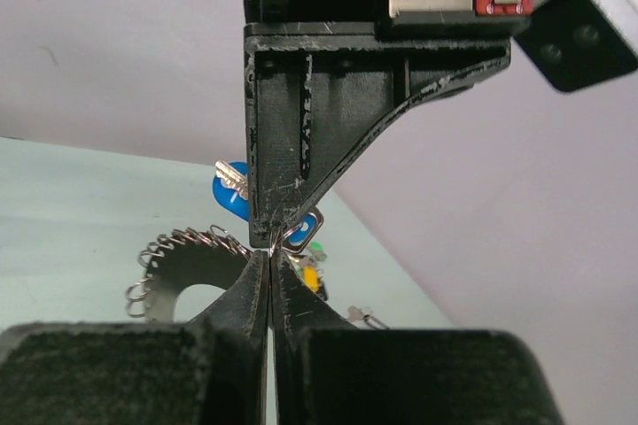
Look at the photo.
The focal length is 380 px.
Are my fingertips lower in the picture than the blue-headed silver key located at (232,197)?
Yes.
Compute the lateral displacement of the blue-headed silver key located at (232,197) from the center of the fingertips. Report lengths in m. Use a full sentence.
Lining my fingers up with the blue-headed silver key located at (232,197) takes a sideways move of 0.016 metres left.
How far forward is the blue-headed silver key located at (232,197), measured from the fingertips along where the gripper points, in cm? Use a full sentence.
In the pointing direction, the distance still to close between the jaws and the blue-headed silver key located at (232,197) is 2.9 centimetres.
